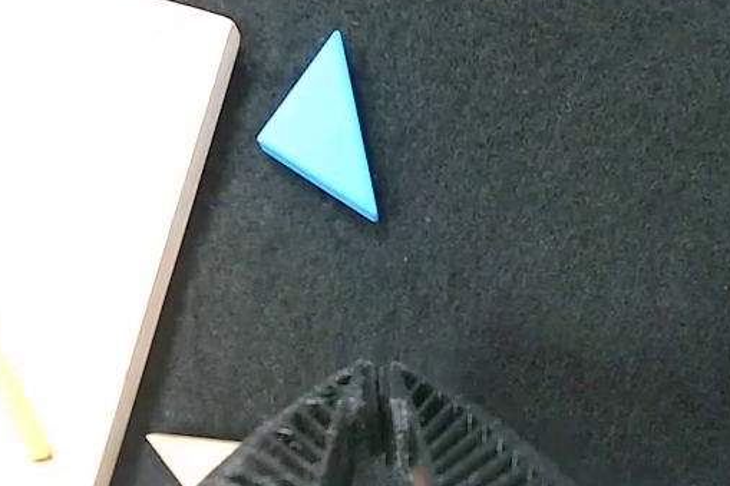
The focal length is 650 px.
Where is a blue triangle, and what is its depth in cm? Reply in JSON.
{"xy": [311, 134], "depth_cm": 15.5}
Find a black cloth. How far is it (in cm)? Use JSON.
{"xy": [633, 244], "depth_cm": 16.4}
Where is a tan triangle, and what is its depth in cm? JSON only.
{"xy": [190, 456], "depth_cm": 14.6}
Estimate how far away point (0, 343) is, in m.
0.15
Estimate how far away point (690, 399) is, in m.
0.16
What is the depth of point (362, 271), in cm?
16.0
